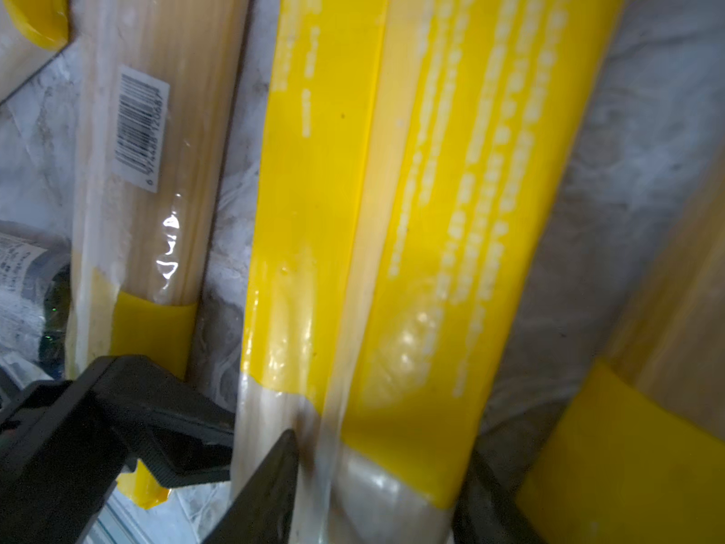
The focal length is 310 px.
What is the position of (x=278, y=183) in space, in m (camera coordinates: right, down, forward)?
(-0.023, -0.022, 0.083)

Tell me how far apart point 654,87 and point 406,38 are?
5.4cm

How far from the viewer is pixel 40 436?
0.10m

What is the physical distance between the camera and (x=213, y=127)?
0.12 meters

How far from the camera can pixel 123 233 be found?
0.13 meters

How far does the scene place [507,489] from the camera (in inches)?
3.50

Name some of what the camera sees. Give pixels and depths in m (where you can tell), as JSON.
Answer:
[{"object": "clear bag", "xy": [164, 254]}, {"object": "yellow bag", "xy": [413, 236], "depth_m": 0.064}]

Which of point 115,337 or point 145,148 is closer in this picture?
point 145,148

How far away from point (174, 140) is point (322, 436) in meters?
0.12

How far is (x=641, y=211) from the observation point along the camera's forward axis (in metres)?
0.07

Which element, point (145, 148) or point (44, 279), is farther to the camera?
point (44, 279)

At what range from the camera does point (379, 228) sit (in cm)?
6.9

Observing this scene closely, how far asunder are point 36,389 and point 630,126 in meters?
0.20

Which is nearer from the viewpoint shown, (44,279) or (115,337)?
(115,337)

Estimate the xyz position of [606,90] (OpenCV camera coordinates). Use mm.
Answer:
(55, -38, 66)

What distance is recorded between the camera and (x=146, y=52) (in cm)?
11.3

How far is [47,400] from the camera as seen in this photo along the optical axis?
12.1 centimetres

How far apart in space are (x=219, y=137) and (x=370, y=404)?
0.12 m
